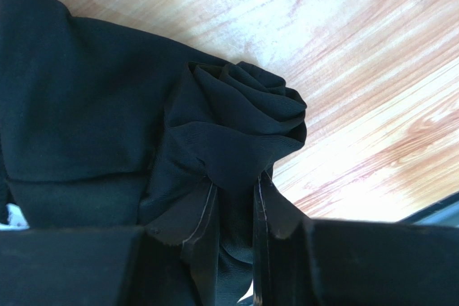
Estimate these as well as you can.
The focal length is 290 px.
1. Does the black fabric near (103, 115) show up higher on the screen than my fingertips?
yes
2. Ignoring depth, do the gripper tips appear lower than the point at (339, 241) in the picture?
no
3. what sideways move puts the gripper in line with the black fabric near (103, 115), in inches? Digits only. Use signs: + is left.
2.5
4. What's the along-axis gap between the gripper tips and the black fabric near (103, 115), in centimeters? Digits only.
1.9
